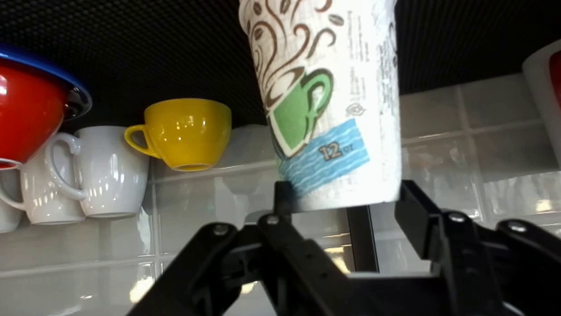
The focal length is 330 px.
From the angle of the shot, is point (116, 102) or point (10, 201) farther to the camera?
point (10, 201)

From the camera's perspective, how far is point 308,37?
0.455 feet

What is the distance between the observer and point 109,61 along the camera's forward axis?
24.4 cm

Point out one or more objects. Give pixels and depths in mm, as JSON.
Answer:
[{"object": "paper cup", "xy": [332, 103], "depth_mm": 141}, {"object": "yellow cup", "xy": [187, 135], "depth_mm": 335}, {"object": "red bowl", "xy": [24, 108], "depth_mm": 214}]

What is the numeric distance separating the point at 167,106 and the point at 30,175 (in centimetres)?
22.1

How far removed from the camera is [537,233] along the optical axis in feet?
0.364

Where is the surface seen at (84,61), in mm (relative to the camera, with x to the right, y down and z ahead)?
(-141, -69, 241)

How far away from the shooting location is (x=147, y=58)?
0.244 metres

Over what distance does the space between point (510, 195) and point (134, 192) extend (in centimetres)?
42.4

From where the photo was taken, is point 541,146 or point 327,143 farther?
point 541,146

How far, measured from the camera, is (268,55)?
15.1cm

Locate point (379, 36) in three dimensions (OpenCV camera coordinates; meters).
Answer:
(0.042, -0.052, 0.142)

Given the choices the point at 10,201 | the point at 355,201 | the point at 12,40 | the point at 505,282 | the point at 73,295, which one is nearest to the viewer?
the point at 505,282

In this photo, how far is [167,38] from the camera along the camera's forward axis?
0.731ft

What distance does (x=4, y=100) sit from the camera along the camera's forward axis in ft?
0.671

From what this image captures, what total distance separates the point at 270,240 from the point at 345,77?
74 mm

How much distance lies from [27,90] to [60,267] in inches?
14.47

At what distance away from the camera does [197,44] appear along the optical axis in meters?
0.232
